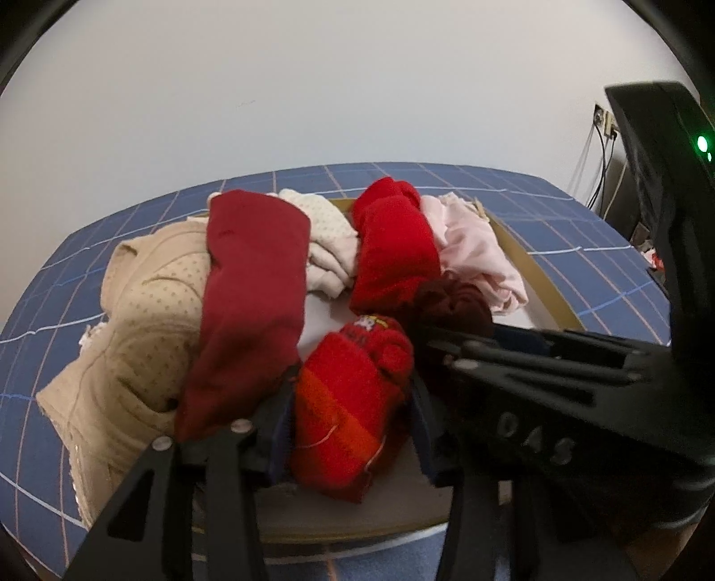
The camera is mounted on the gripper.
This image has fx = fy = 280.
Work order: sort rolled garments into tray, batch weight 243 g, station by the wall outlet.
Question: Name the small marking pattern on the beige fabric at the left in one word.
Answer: Dots

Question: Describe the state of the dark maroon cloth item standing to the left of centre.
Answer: It is rolled or folded into a compact bundle.

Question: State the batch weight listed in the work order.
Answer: 243 g

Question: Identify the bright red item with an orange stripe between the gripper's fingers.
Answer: It is a rolled-up piece of fabric, possibly a sock.

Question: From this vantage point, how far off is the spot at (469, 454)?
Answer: 2.4 inches

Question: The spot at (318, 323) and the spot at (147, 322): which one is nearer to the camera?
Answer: the spot at (147, 322)

